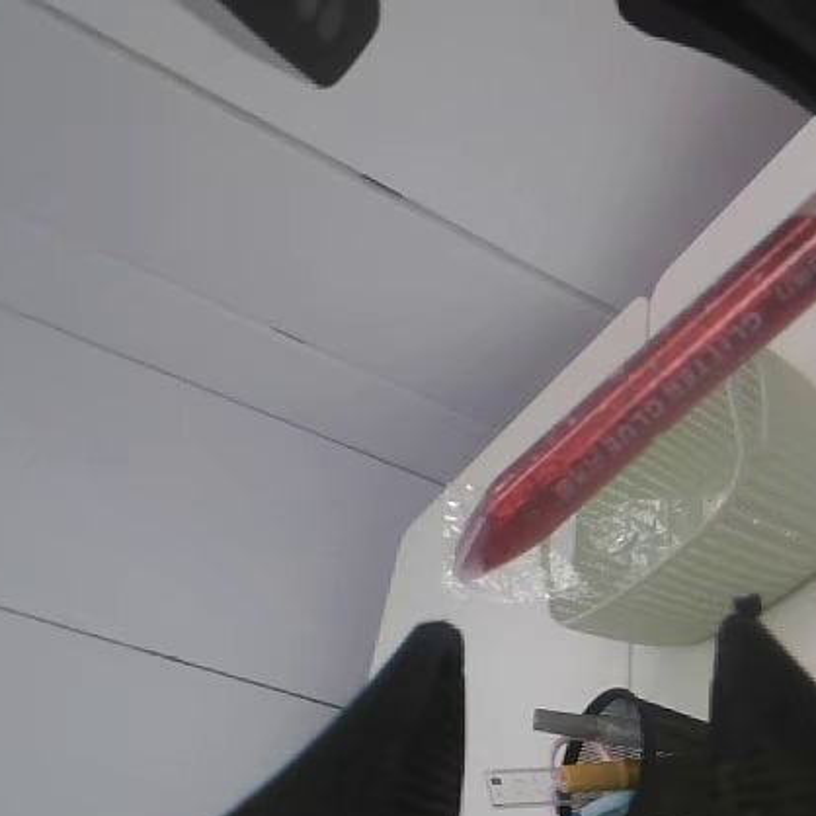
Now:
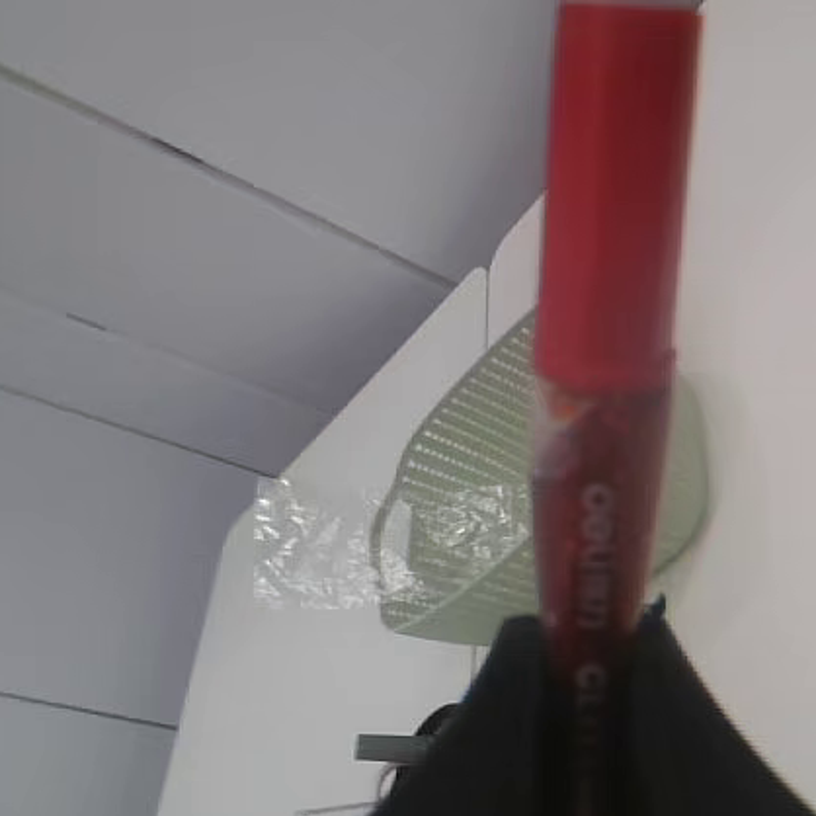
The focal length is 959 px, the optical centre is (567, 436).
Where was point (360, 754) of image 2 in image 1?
[536, 726]
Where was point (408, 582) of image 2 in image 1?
[574, 582]
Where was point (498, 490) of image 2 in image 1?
[656, 504]
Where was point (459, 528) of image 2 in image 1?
[619, 536]
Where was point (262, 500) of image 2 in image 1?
[449, 502]
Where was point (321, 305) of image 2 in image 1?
[492, 327]
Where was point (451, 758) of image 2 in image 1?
on the gripper
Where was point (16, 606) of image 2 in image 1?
[219, 587]
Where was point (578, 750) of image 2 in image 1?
moved
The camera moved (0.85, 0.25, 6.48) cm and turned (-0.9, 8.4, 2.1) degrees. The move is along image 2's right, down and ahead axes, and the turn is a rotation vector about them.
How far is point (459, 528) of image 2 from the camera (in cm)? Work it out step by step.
Match in image 1: (619, 536)
Lens distortion: small
With the camera's turn undone = (619, 536) rotated by (0.9, -8.4, -2.1) degrees = (482, 522)
Shift in x = 482 - 459 = 23 px
Pixels from centre = 482 - 567 = -85 px
Depth = (focal length * move right - pixels from centre * move ahead) / shift = (959 * 0.85 - (-85) * 6.48) / 23 = (815.15 - (-550.8)) / 23 = 1365.95 / 23 = 59.4 cm
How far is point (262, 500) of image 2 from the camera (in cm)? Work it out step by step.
Match in image 1: (449, 502)
Lens distortion: small
With the camera's turn undone = (449, 502) rotated by (0.9, -8.4, -2.1) degrees = (305, 496)
Shift in x = 305 - 262 = 43 px
Pixels from centre = 305 - 567 = -262 px
Depth = (focal length * move right - pixels from centre * move ahead) / shift = (959 * 0.85 - (-262) * 6.48) / 43 = (815.15 - (-1697.76)) / 43 = 2512.91 / 43 = 58.4 cm
